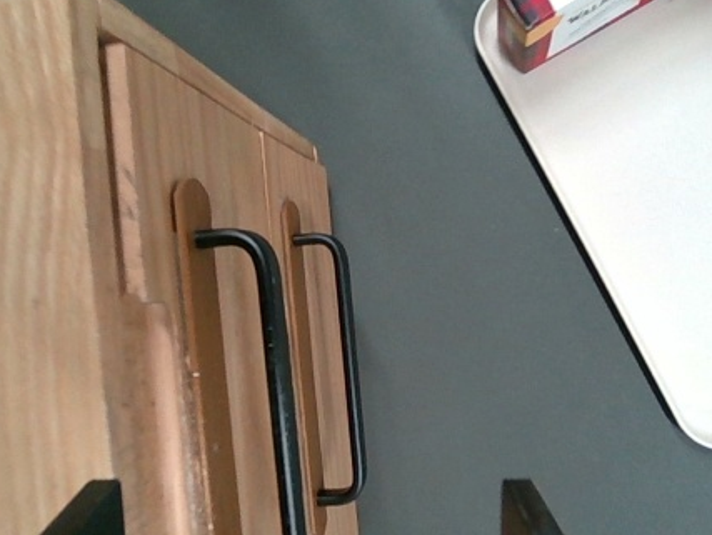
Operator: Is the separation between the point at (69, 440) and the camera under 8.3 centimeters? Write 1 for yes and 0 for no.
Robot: 0
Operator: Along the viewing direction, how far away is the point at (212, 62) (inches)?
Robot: Roughly 21.3 inches from the viewpoint.
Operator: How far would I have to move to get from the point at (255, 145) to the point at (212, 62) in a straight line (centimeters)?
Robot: I'd say 22.7 centimeters.
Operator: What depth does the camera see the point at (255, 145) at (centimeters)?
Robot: I'd estimate 35.3 centimeters.
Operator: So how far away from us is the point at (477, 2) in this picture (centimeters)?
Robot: Roughly 49.9 centimeters.
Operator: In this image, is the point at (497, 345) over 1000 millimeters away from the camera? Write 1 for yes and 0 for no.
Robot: 0
